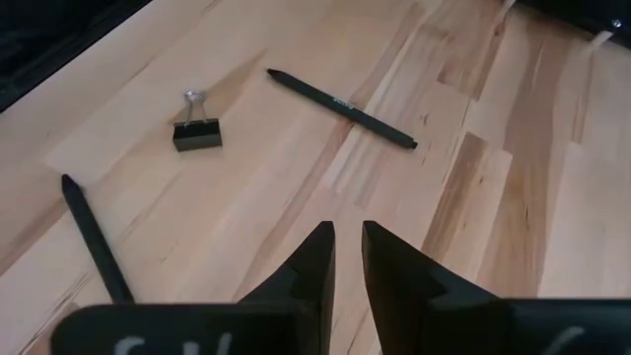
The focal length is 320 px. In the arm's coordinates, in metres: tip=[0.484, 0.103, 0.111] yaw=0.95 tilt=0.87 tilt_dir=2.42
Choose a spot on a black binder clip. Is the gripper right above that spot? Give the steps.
Black binder clip: at (195, 131)
Spot straight below the gripper: (316, 289)
Offset right in the picture ≈ -0.091 m
Offset up in the picture ≈ 0.105 m
Picture right, in the arm's axes = (cos(yaw), sin(yaw)) = (cos(0.95), sin(0.95)) = (0.582, 0.813)
Picture up, in the arm's axes = (-sin(yaw), cos(yaw)) = (-0.813, 0.582)
Move = offset right · picture right + offset up · picture up = -0.091 · (0.582, 0.813) + 0.105 · (-0.813, 0.582) = (-0.138, -0.013) m
Goal = tip + move = (0.484, 0.103) + (-0.138, -0.013) = (0.346, 0.090) m
Distance to move = √((-0.138)² + (-0.013)²) = 0.139 m
Lined up (within 0.02 m)? 0.139 ≥ 0.02, so no
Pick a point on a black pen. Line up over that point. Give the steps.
Black pen: at (341, 107)
Spot straight below the gripper: (316, 289)
Offset right in the picture ≈ 0.019 m
Offset up in the picture ≈ 0.142 m
Picture right, in the arm's axes = (cos(yaw), sin(yaw)) = (cos(0.95), sin(0.95)) = (0.582, 0.813)
Picture up, in the arm's axes = (-sin(yaw), cos(yaw)) = (-0.813, 0.582)
Move = offset right · picture right + offset up · picture up = 0.019 · (0.582, 0.813) + 0.142 · (-0.813, 0.582) = (-0.104, 0.098) m
Goal = tip + move = (0.484, 0.103) + (-0.104, 0.098) = (0.380, 0.201) m
Distance to move = √((-0.104)² + 0.098²) = 0.143 m
Lined up to begin with (within 0.02 m)? 0.143 ≥ 0.02, so no
